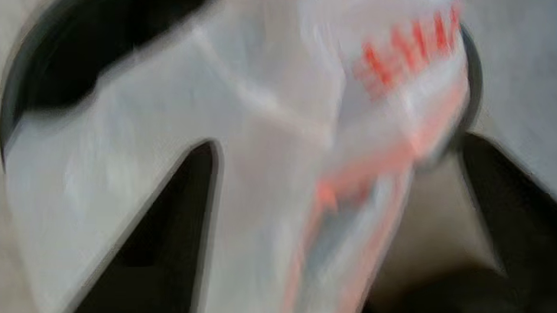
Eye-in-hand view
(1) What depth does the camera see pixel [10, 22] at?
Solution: Close to 513 millimetres.
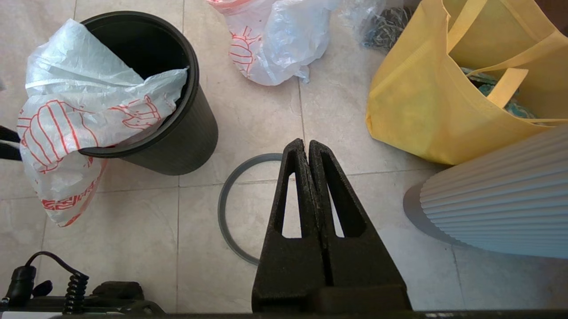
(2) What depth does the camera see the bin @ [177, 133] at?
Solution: Close to 459 millimetres.
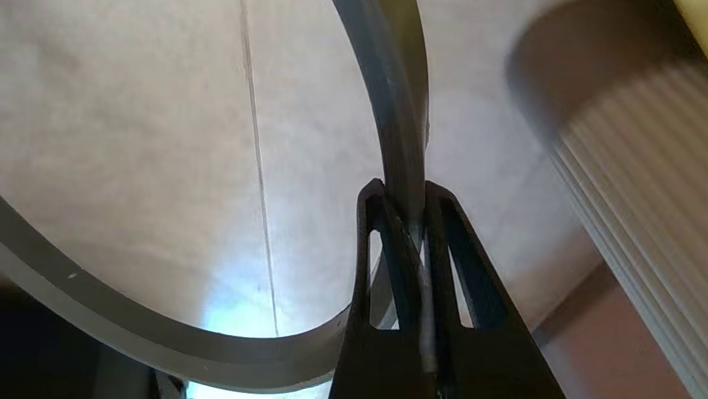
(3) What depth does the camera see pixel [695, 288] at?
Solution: Close to 201 millimetres.
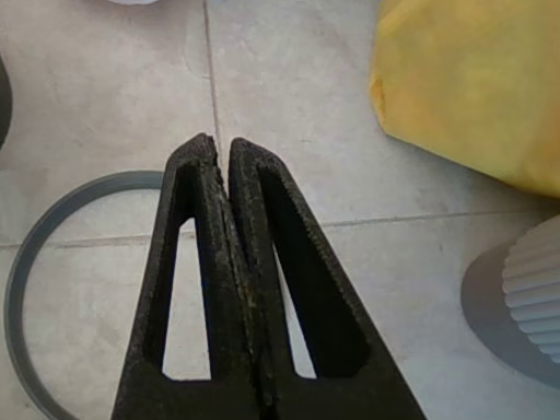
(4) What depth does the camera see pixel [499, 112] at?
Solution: Close to 594 millimetres.
